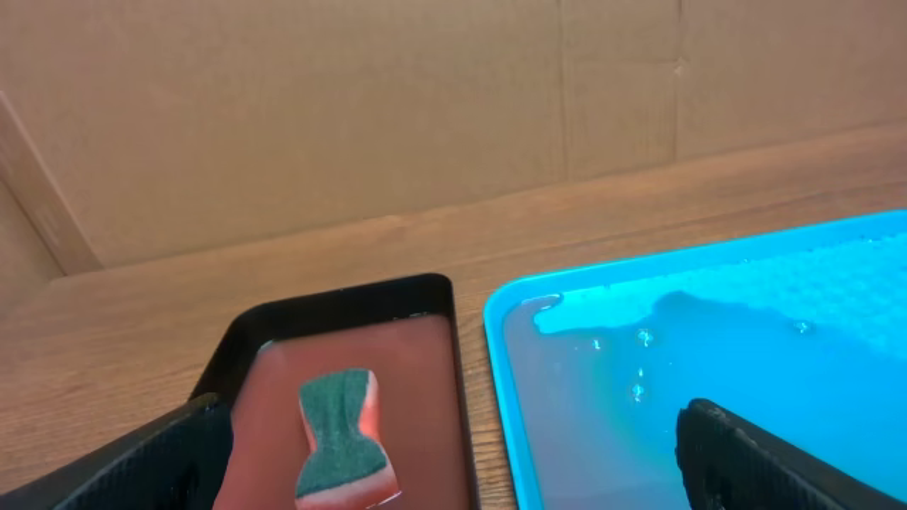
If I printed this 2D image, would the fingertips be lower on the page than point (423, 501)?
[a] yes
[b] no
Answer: b
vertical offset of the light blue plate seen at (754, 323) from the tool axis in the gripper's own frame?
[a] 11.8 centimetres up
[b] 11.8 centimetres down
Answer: b
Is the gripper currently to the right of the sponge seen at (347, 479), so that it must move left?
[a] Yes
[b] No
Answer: a
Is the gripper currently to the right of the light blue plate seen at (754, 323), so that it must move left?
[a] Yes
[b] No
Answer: b
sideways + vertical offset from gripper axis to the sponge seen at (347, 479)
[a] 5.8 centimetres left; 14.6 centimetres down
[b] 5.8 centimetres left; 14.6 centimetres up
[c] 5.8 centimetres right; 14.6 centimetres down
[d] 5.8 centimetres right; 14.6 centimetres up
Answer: a
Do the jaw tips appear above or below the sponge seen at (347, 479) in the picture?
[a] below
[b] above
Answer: b
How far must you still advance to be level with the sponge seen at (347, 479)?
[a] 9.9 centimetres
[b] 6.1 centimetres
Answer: a
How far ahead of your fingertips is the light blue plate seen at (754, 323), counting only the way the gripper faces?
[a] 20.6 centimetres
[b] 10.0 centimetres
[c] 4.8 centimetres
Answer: a
